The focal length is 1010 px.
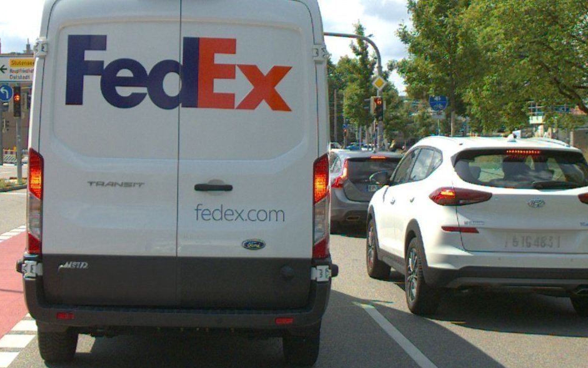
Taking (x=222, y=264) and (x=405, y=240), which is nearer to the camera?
(x=222, y=264)

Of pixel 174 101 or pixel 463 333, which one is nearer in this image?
pixel 174 101

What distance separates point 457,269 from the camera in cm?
922

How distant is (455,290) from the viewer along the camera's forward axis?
9.63m

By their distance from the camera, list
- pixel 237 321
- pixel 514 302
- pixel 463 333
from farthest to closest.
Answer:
pixel 514 302, pixel 463 333, pixel 237 321

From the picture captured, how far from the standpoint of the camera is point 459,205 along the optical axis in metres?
9.17

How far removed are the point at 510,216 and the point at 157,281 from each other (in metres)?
3.98

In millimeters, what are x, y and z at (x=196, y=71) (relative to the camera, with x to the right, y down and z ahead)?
(-605, -664, 6232)

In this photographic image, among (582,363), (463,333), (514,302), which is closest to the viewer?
(582,363)

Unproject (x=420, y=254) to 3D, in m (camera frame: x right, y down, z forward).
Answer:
(1.18, 0.63, 9.63)

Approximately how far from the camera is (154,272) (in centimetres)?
617

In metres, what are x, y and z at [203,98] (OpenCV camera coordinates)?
(-0.56, -0.50, 6.20)

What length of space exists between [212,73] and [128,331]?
199cm

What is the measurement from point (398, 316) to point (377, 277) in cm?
292

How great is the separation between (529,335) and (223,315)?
356 centimetres

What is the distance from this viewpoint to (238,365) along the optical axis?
690 cm

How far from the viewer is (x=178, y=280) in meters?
6.08

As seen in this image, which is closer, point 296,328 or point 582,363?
point 296,328

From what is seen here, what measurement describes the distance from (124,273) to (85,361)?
2.56ft

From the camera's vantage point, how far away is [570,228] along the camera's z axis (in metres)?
9.12

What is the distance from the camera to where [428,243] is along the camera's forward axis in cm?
932

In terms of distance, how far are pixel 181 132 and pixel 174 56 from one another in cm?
45

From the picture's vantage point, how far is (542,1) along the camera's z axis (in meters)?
34.0
